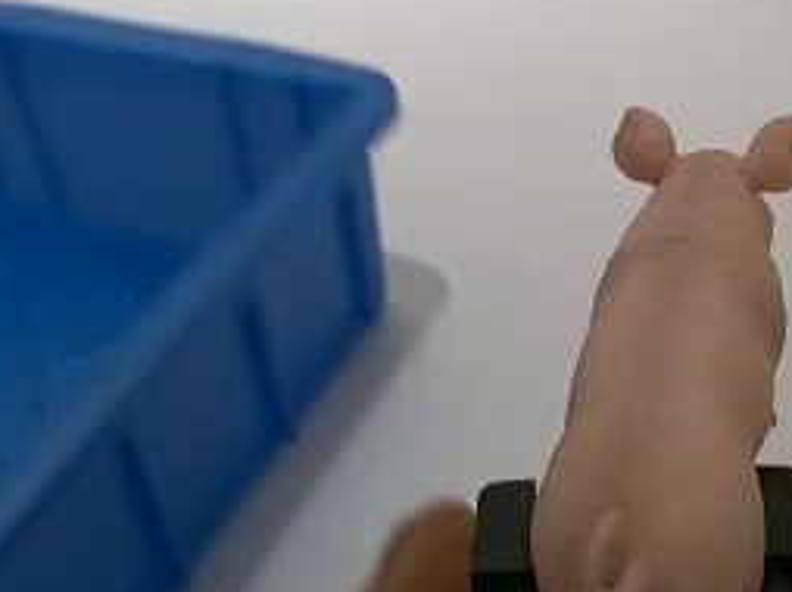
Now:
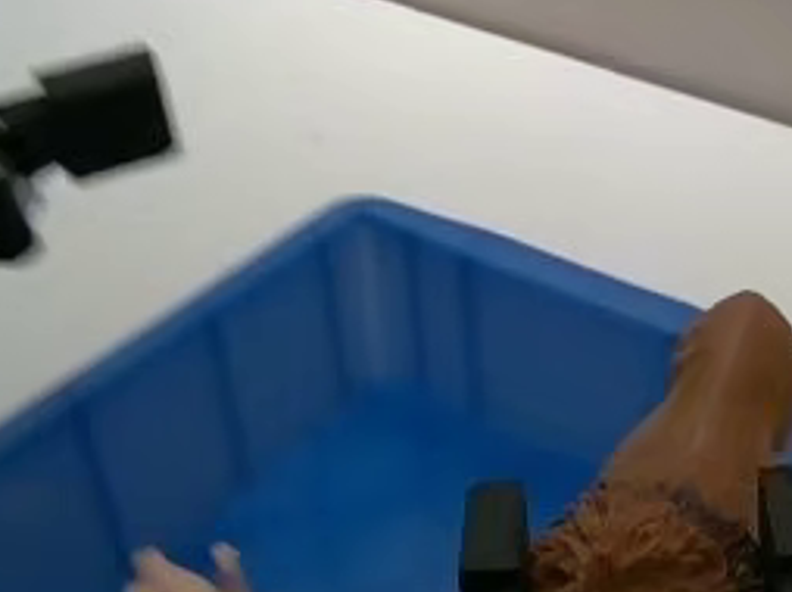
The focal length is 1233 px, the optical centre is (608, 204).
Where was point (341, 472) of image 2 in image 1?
out of view
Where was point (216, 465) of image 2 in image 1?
out of view
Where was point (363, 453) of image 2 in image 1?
out of view
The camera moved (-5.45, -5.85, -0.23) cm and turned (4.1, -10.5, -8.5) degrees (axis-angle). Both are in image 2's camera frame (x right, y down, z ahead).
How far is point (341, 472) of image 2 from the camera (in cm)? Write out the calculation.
In image 1: out of view, so can't triangulate
Estimated depth ≈ 38.7 cm
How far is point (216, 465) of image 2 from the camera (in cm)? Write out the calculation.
In image 1: out of view, so can't triangulate
Estimated depth ≈ 36.6 cm
